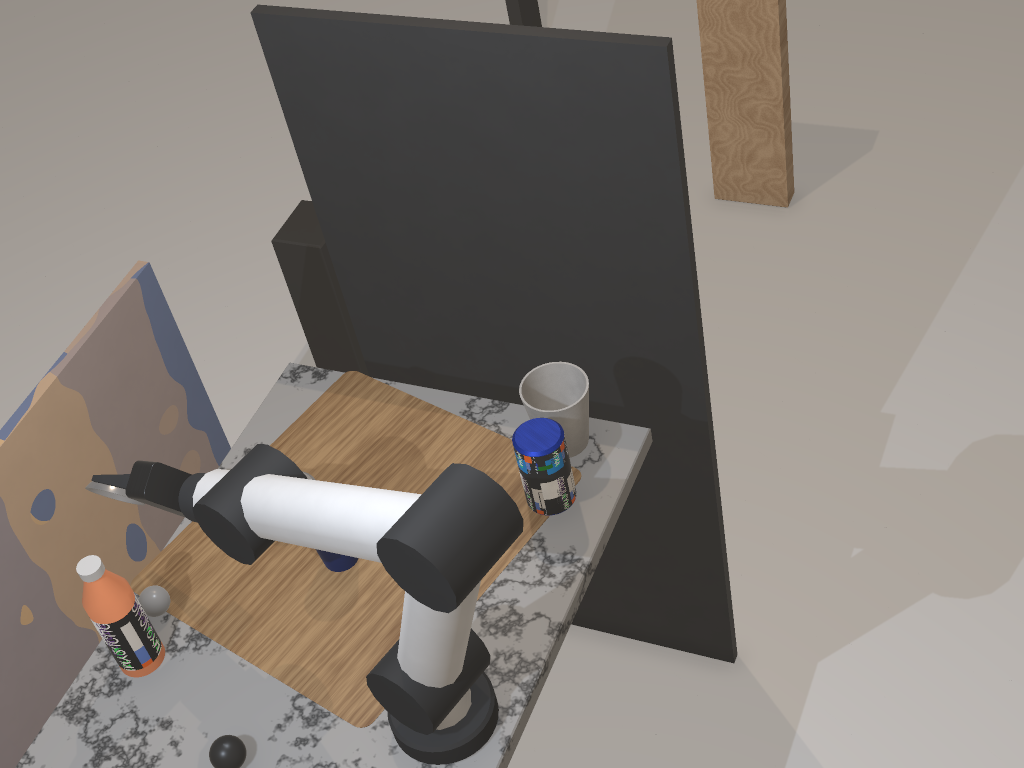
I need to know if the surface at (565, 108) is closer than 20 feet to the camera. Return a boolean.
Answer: True
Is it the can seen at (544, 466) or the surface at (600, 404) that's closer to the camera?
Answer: The can seen at (544, 466)
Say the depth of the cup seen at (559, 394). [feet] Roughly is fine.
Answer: 7 feet
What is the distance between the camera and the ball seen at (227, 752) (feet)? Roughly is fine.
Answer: 6 feet
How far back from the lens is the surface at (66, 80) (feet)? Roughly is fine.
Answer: 15 feet
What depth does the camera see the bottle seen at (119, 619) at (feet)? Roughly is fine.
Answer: 6 feet
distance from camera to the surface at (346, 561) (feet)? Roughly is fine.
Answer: 6 feet
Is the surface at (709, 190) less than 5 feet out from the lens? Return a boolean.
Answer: False
